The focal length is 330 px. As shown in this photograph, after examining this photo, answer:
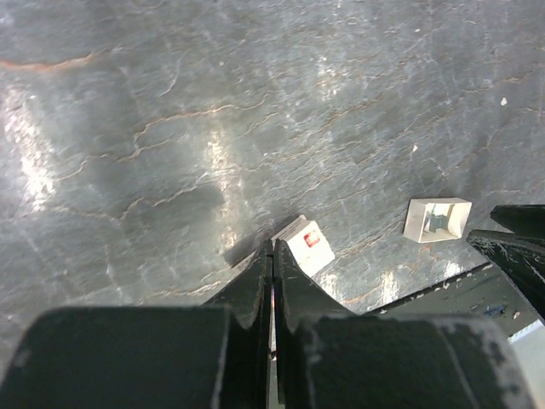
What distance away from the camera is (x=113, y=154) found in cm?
14.7

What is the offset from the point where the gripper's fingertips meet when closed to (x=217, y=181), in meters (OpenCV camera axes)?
(-0.029, -0.032, 0.023)

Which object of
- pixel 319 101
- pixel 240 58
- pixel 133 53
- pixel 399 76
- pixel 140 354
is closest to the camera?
pixel 140 354

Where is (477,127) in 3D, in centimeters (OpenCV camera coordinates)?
(15.4, -6.0, 25.5)

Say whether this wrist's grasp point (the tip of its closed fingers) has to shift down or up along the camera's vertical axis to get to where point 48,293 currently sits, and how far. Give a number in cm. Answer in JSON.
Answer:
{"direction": "down", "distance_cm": 2.1}

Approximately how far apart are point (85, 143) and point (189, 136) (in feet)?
0.145

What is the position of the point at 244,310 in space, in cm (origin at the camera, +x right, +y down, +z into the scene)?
(-0.8, 2.4, 7.7)

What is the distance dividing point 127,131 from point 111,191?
2.8cm

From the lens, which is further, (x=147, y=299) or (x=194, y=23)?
(x=147, y=299)

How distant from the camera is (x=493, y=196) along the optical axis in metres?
0.292

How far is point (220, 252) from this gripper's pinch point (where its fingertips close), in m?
0.047

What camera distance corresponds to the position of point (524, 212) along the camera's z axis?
0.247m

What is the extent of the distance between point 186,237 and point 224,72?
0.084 metres

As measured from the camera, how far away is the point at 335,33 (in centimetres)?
17.8

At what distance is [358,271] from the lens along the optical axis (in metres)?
0.240

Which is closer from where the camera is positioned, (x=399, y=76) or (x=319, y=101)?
(x=319, y=101)

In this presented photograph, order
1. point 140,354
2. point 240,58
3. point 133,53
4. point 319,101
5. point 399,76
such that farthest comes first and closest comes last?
point 399,76 → point 319,101 → point 240,58 → point 133,53 → point 140,354

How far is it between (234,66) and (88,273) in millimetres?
120

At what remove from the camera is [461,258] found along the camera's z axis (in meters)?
0.298

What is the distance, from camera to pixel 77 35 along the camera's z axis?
5.07 inches

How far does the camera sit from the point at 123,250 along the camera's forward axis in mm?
161

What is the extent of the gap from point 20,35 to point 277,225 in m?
0.142

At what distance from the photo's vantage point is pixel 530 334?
41.4cm

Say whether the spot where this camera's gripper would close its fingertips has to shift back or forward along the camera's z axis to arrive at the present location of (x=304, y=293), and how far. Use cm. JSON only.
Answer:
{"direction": "back", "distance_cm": 5.9}

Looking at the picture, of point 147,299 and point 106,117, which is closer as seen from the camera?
point 106,117

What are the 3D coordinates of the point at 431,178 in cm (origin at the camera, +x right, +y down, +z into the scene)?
(11.5, -2.0, 24.8)

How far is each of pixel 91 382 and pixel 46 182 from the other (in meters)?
0.138
